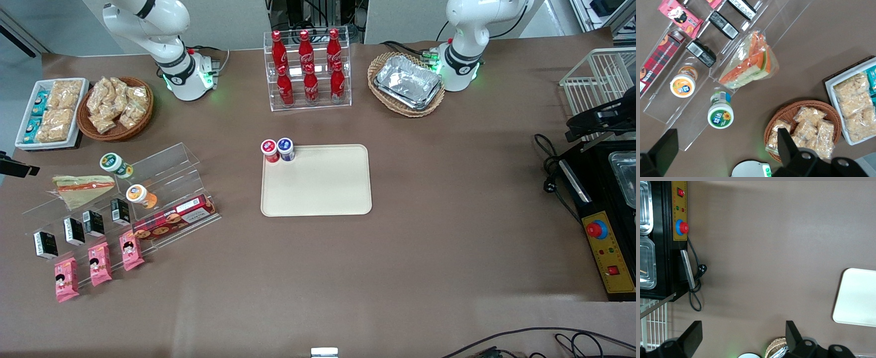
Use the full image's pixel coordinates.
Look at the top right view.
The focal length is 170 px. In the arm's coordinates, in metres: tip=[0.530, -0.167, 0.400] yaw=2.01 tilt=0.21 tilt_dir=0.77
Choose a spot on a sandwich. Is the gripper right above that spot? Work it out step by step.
Sandwich: at (748, 62)
Where the gripper would land: (728, 58)
Error right in the image ≈ 0.038 m
Error up in the image ≈ 0.013 m (measured in the arm's xy plane; from this camera angle, the point appears below the landing spot)
Image right, in the arm's axes = (cos(yaw), sin(yaw)) = (cos(2.01), sin(2.01)) = (-0.425, 0.905)
Image up, in the arm's axes = (-sin(yaw), cos(yaw)) = (-0.905, -0.425)
Move = error right · image right + error up · image up = 0.038 · (-0.425, 0.905) + 0.013 · (-0.905, -0.425) = (-0.028, 0.029) m
Target = tip + move = (0.530, -0.167) + (-0.028, 0.029) = (0.502, -0.138) m
Distance to move = √((-0.028)² + 0.029²) = 0.040 m
Lined up (within 0.02 m)? 0.040 ≥ 0.02, so no
